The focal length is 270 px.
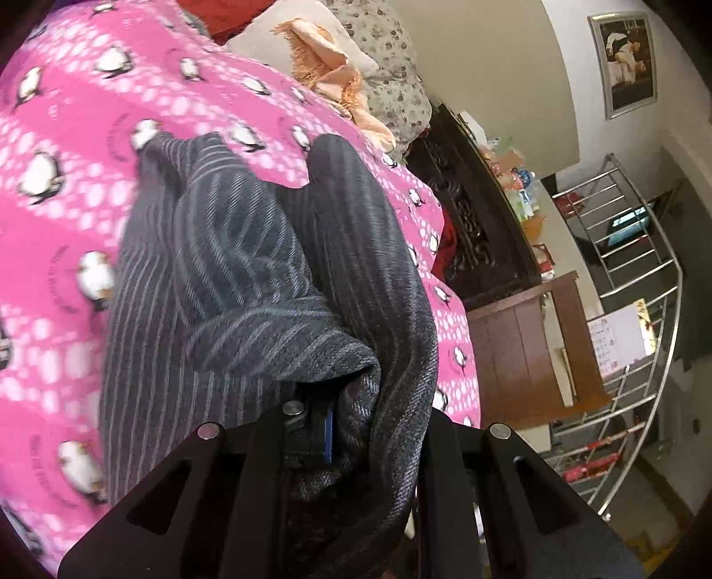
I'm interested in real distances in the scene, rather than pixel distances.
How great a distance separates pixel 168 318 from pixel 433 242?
2.220 ft

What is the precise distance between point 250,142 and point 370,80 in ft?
2.539

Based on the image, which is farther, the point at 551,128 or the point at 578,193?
the point at 578,193

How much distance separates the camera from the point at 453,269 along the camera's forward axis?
3.076ft

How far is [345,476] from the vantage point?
79 mm

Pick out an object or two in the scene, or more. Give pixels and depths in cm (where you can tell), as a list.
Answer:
- metal railing [632, 277]
- dark grey pinstriped garment [248, 286]: 11.1 cm
- pink penguin blanket [67, 134]
- dark carved cabinet [471, 213]: 93.3 cm

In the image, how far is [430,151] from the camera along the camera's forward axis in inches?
44.28

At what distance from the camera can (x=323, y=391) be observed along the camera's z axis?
0.302ft

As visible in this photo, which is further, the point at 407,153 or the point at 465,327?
the point at 407,153

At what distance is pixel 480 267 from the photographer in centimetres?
87.1

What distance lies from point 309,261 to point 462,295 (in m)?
0.862

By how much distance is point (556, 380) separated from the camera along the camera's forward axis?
561 millimetres

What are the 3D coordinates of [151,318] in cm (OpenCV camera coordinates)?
(-10.7, 1.4, 11.8)

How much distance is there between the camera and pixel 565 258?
143.4cm

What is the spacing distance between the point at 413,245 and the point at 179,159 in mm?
473

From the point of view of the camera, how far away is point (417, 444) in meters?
0.067

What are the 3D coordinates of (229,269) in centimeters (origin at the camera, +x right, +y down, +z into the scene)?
(-5.2, -1.0, 10.9)
